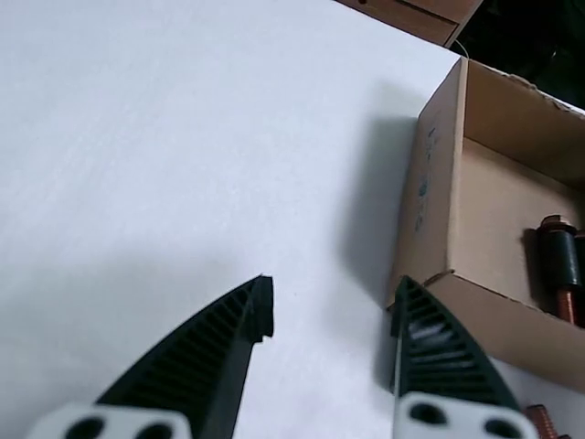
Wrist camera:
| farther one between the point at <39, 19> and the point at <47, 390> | the point at <39, 19> |
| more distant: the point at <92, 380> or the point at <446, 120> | the point at <446, 120> |
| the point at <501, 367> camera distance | 8.0 inches |
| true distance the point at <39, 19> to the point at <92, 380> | 6.9 inches |
